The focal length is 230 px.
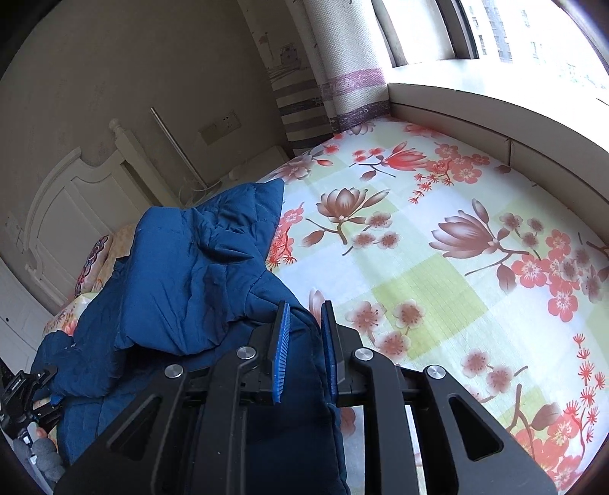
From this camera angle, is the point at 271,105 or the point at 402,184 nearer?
the point at 402,184

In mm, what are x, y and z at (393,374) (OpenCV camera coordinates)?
(28, 39, 64)

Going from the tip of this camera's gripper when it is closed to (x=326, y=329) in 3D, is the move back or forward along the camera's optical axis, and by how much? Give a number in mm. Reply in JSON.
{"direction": "back", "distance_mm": 35}

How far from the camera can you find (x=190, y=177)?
37.15 inches

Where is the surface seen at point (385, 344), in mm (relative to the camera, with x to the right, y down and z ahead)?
(45, 53, 122)

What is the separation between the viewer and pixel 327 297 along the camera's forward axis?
0.161 metres

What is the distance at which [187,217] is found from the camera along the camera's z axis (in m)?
0.240

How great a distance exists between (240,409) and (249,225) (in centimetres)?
17.6

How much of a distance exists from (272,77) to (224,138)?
1.329 feet

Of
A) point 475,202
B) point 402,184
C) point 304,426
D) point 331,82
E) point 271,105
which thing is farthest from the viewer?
point 271,105

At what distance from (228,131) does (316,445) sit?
41.72 inches

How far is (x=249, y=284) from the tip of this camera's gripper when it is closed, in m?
0.044

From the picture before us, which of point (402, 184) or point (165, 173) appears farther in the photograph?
point (165, 173)

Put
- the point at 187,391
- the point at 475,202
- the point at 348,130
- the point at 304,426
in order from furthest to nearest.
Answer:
the point at 348,130 → the point at 475,202 → the point at 304,426 → the point at 187,391

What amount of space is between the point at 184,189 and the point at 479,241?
1.119m

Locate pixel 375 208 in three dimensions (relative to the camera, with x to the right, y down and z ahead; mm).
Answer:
(62, -39, 202)

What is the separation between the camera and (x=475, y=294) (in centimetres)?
11.4

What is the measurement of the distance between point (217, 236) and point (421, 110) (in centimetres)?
31.4

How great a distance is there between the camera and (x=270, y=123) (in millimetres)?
904

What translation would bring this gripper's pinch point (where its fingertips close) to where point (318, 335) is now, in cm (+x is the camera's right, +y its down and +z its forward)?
(0.5, 0.9, -0.8)

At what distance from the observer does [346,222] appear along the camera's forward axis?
8.10 inches

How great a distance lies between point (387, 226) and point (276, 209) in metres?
0.111

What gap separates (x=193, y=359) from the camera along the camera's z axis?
0.134 m

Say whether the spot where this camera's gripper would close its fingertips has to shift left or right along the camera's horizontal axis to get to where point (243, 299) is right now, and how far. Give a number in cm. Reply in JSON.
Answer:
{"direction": "left", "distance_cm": 4.0}

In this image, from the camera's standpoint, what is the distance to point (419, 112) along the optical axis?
269 mm

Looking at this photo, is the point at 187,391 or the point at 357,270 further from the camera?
the point at 357,270

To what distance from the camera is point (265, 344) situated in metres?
0.085
